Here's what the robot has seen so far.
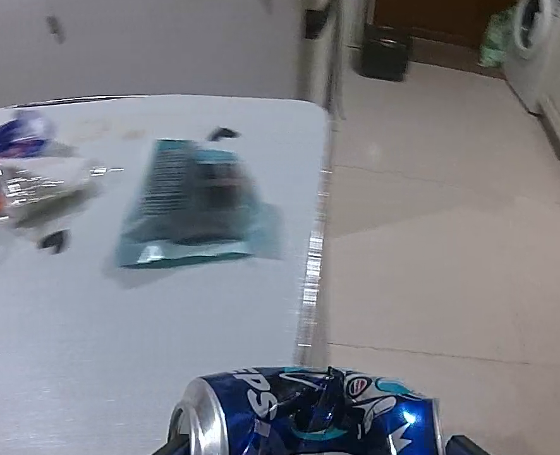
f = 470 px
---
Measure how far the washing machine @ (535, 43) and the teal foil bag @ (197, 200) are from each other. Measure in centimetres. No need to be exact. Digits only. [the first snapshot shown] 235
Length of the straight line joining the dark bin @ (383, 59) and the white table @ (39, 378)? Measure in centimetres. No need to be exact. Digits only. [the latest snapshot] 232
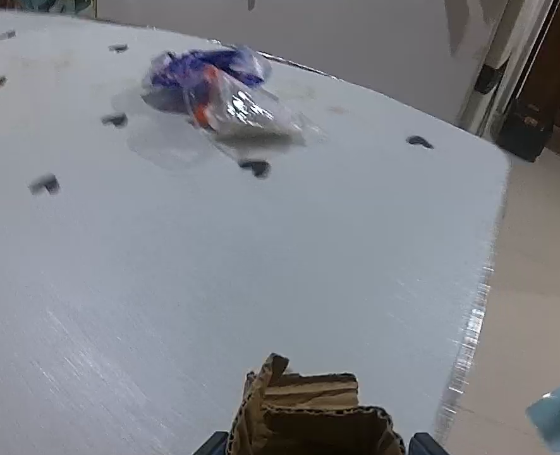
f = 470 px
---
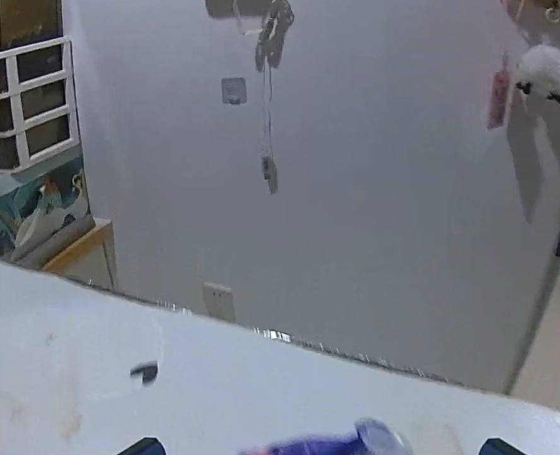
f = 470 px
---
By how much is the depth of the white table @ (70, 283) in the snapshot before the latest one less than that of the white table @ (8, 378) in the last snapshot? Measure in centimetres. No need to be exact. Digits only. 7
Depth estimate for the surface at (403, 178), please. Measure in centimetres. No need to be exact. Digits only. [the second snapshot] 42
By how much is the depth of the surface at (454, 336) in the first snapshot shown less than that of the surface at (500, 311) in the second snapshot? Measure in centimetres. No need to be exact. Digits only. 20
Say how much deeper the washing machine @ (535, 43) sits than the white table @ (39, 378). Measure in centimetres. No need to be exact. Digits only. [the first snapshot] 176
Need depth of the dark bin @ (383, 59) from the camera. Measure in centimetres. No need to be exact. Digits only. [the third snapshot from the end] 226
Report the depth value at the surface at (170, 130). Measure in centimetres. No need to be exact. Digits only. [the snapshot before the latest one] 43
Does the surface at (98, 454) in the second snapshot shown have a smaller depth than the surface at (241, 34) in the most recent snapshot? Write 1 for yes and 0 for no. 1
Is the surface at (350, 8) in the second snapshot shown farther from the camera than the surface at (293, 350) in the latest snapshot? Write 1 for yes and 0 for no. 1
